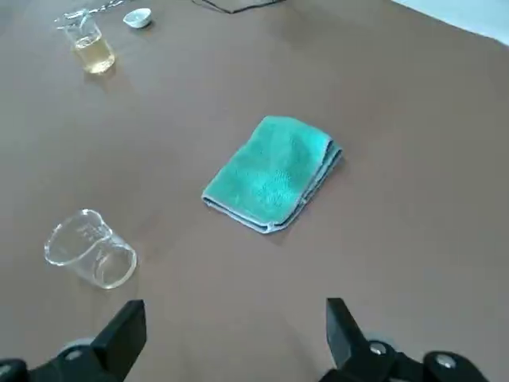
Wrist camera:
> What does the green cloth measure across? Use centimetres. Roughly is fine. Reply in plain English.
The true width of the green cloth is 14 cm.
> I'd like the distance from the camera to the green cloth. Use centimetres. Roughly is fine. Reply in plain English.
In camera coordinates, the green cloth has a depth of 36 cm.
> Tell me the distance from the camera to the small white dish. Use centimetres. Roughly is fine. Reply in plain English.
The small white dish appears at a camera distance of 73 cm.
